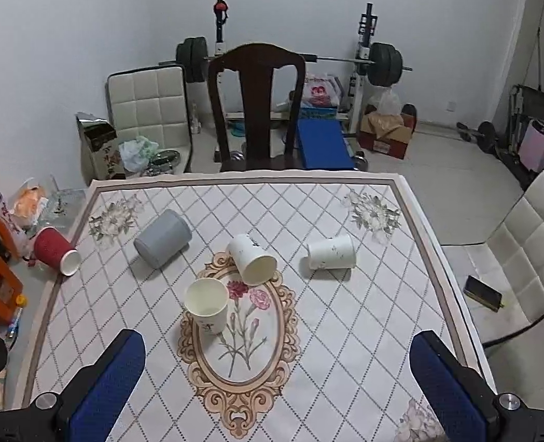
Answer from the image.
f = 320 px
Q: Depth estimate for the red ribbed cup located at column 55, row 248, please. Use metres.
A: That's 0.594 metres.
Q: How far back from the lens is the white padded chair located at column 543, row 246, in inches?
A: About 32.2 inches from the camera.
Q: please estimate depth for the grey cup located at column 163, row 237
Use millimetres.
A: The depth is 622 millimetres.
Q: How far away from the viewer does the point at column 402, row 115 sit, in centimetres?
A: Estimated at 224.1 centimetres.
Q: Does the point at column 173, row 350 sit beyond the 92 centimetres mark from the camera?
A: no
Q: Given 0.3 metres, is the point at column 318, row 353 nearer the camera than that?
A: no
